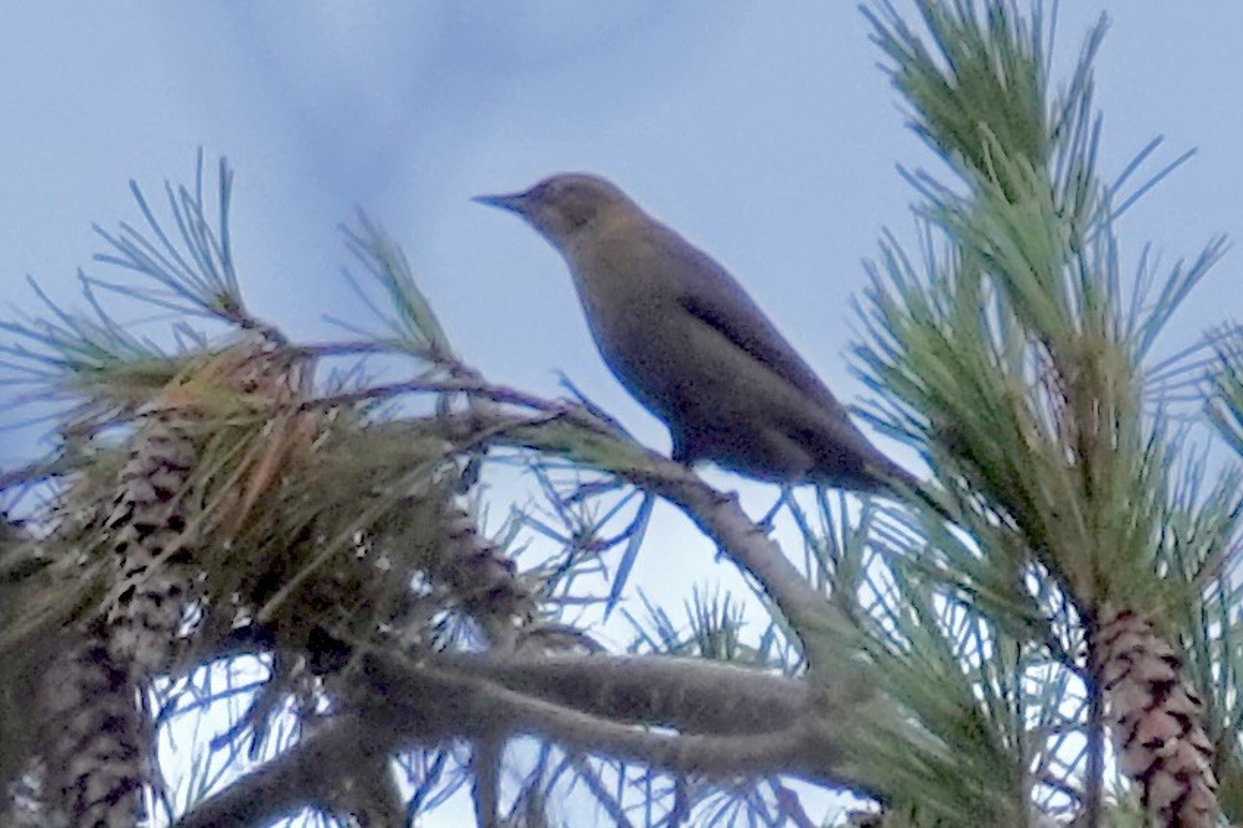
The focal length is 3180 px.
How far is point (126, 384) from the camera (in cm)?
92.9
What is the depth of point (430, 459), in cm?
89.0
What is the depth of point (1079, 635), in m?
0.72
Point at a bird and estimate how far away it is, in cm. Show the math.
Position in the image: (699, 345)
Edges: (532, 186), (937, 507)
Span in pixels = √((937 − 532)² + (507 − 186)²) = 517 px
Actual span ≈ 20.0 cm
Distance from the camera = focal length × actual span / span in pixels = 3180 × 20.0 / 517 = 123.0 cm
